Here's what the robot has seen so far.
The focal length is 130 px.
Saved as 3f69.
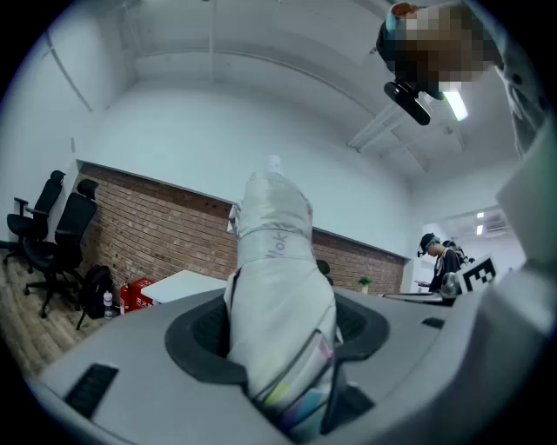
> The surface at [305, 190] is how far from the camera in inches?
51.3 inches
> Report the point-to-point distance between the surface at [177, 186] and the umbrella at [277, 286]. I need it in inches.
52.9 inches
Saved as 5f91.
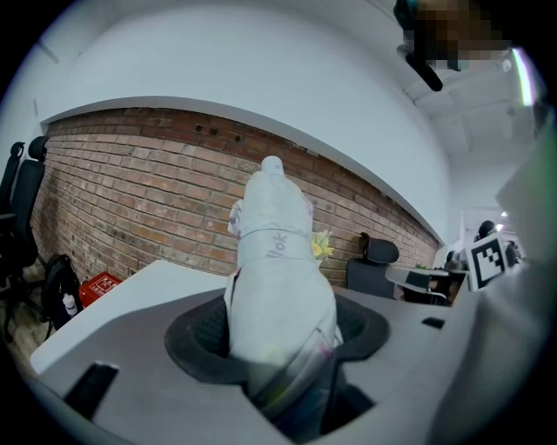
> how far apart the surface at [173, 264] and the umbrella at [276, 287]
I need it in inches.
26.0 inches
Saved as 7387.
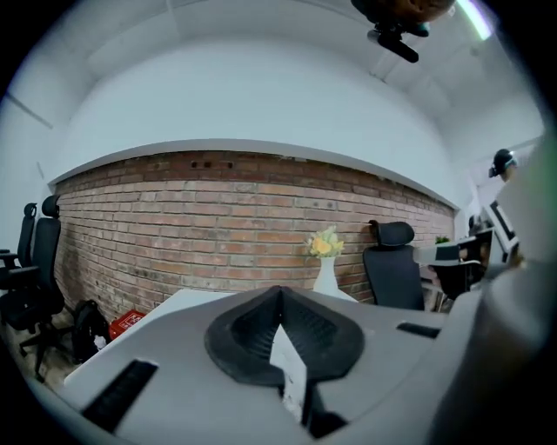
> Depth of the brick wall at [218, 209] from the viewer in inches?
23.6 inches
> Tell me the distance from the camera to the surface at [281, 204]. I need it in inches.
25.4 inches
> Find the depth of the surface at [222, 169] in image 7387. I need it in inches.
24.3 inches
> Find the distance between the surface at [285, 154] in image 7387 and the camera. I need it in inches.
24.1 inches
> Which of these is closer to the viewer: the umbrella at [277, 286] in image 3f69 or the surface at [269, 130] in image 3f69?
The umbrella at [277, 286] in image 3f69
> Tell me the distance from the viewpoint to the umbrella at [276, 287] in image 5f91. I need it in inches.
2.6 inches
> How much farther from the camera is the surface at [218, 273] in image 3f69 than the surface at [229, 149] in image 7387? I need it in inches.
20.3 inches
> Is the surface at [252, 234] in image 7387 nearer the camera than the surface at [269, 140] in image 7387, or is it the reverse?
The surface at [269, 140] in image 7387
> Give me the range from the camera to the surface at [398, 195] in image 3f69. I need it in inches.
73.8 inches
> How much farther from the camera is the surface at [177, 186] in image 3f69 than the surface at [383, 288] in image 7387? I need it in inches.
19.7 inches
